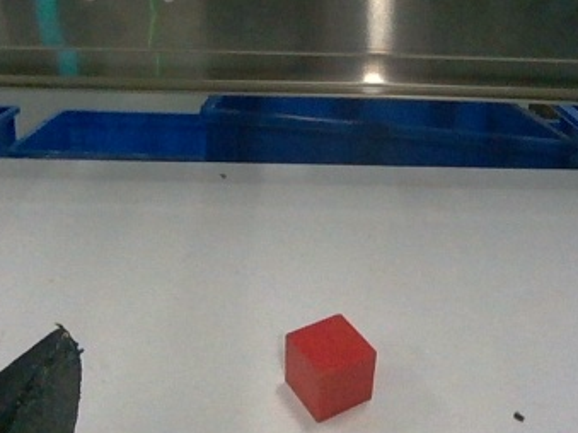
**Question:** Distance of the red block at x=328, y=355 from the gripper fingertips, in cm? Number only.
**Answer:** 25.1

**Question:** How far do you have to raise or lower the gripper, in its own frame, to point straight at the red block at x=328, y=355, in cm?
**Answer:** down 16.9

